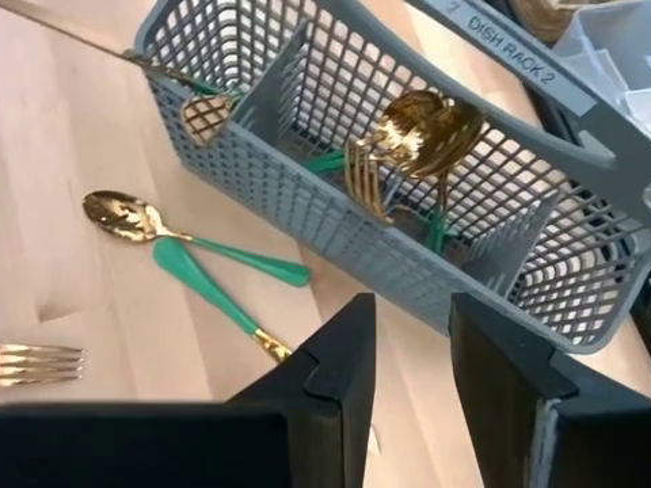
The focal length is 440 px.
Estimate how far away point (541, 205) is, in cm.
30.0
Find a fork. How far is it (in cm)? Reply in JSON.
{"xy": [8, 365], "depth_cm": 29.1}
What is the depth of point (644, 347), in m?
0.417
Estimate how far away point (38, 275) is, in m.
0.311
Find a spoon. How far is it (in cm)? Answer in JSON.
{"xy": [120, 212], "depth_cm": 32.5}
